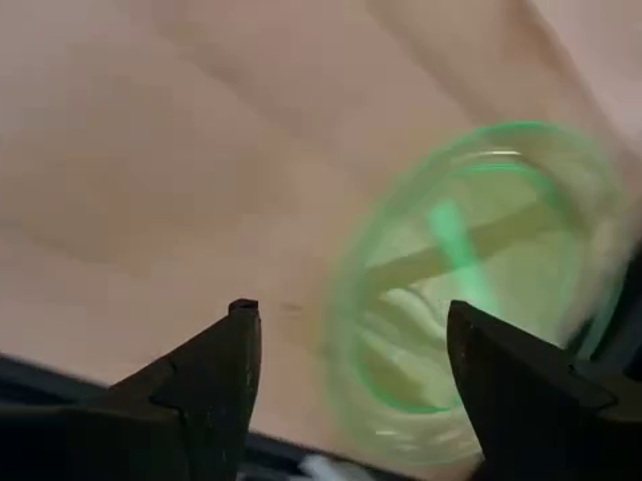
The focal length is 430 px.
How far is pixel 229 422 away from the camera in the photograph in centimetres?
7.8

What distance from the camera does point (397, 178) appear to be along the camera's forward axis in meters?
0.157

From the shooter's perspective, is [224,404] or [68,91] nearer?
[224,404]

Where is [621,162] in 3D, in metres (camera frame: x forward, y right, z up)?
(0.195, 0.136, 0.035)

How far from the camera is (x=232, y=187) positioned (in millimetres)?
137

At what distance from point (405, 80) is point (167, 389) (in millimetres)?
123

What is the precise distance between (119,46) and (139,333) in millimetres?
87

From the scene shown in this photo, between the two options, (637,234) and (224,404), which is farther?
(637,234)

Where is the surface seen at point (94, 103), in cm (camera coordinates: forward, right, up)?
(11.5, -6.1, 3.7)

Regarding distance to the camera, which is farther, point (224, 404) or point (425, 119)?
point (425, 119)

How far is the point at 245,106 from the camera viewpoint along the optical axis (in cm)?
13.0

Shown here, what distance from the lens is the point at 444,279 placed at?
17.9 centimetres

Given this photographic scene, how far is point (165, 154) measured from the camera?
0.414 ft

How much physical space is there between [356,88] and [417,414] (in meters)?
0.149

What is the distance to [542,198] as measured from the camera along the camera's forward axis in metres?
0.184

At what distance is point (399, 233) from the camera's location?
16.5cm

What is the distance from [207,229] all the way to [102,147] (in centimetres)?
3.8
